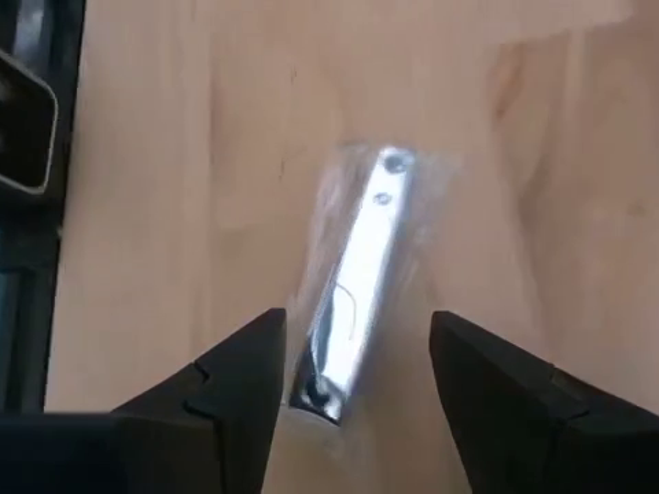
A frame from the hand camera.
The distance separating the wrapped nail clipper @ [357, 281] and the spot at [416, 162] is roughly 4.3 centimetres.
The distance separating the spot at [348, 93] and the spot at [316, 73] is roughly 1.5 centimetres.
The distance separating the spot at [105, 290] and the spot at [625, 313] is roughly 15.5 centimetres.
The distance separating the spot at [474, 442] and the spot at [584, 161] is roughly 8.9 centimetres.
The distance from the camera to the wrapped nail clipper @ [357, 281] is 12.3 centimetres.
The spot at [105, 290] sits 14.8 centimetres from the camera.
